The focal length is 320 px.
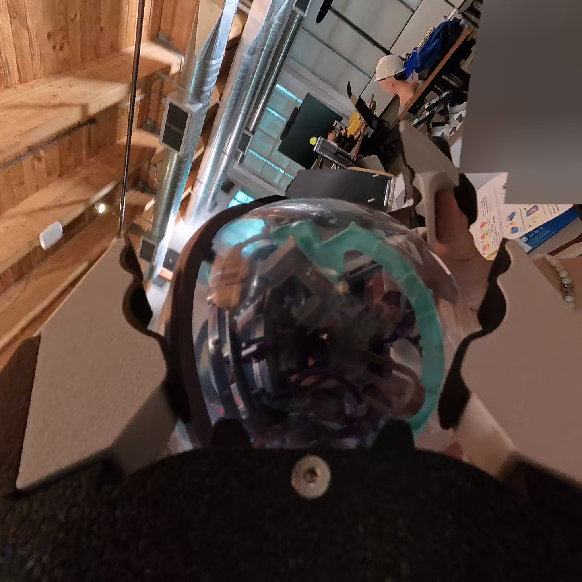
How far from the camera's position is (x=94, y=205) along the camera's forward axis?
4693 millimetres

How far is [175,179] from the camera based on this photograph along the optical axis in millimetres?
4589

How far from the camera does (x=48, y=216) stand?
3.46 meters

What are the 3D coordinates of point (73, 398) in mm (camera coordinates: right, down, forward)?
(-43, 21, 71)

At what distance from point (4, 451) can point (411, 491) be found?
0.07m

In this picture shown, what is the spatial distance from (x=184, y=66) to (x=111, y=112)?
1088 millimetres

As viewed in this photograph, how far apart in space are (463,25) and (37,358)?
3115mm

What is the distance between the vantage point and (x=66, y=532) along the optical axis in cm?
5.3

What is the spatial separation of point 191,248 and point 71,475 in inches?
3.10

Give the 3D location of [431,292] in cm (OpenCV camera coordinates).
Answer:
(5.6, -0.1, 12.4)

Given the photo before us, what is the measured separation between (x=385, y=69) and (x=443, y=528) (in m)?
3.07

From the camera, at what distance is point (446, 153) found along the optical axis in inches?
10.32

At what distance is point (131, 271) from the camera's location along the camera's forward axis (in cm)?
10.7

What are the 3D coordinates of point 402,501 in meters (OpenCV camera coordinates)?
(0.017, 0.030, 0.050)

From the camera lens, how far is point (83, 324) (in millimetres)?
88

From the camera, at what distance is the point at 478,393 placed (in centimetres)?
6.6

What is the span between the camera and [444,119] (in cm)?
143.4
